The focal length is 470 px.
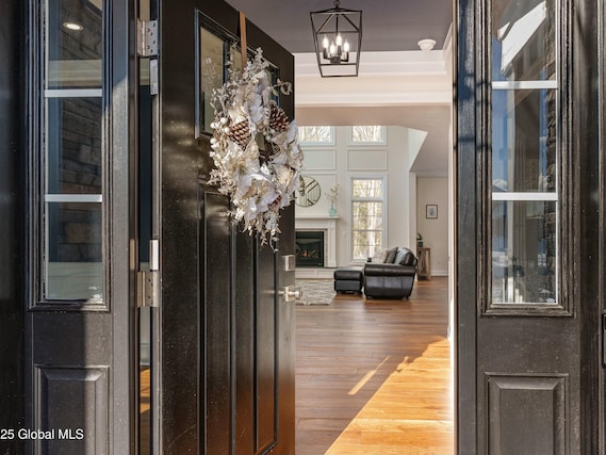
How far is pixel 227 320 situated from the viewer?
1.96m

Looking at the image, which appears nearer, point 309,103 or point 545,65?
point 545,65

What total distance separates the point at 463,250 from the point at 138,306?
1079mm

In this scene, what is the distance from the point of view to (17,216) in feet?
5.27

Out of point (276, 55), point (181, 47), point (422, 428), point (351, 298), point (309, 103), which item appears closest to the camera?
point (181, 47)

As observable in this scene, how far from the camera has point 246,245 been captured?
211cm

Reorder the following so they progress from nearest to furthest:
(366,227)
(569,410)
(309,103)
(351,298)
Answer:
1. (569,410)
2. (309,103)
3. (351,298)
4. (366,227)

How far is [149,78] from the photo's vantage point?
1600 mm

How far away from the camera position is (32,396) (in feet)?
5.26

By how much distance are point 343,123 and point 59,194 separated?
420cm

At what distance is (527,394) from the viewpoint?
4.69 feet

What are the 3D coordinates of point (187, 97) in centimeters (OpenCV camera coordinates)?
(-42, -47, 172)

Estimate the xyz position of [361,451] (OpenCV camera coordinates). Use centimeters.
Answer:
(34, 129, 270)

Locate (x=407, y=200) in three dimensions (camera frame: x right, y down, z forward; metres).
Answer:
(2.61, -0.67, 11.65)

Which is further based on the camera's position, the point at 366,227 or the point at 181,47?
the point at 366,227

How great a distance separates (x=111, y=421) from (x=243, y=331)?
66 cm

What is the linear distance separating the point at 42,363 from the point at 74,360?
0.11 meters

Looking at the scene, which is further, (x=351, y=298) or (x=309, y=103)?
(x=351, y=298)

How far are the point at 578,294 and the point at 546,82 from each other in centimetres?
67

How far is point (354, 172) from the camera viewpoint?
11928mm

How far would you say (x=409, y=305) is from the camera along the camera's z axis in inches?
298

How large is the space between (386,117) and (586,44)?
374 centimetres

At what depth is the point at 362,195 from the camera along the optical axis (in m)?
11.9
